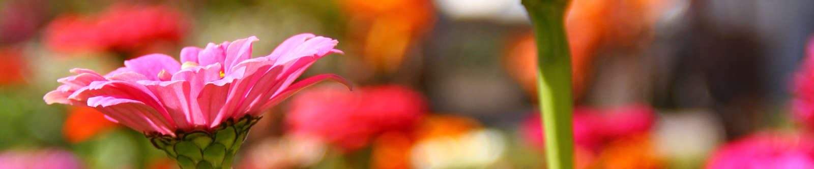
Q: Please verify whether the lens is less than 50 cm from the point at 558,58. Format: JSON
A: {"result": true}
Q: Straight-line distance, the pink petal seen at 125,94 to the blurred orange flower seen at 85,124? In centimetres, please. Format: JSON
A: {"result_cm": 53.6}
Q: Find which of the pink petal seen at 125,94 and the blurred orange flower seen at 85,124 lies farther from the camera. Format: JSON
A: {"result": "blurred orange flower"}
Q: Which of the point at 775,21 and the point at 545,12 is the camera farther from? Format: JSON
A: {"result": "point at 775,21"}
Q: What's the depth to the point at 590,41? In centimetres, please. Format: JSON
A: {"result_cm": 109.4}
